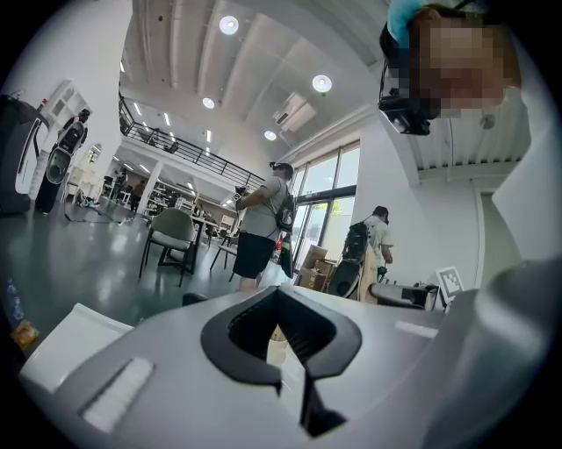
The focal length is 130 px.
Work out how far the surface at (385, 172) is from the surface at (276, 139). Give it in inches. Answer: 204.3 in
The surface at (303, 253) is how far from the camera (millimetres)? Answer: 4024 mm
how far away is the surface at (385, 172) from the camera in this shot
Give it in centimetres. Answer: 227.9 cm
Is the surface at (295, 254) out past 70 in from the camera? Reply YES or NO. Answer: YES
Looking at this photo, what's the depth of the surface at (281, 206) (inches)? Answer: 51.7 in
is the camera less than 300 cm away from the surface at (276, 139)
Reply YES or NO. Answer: NO
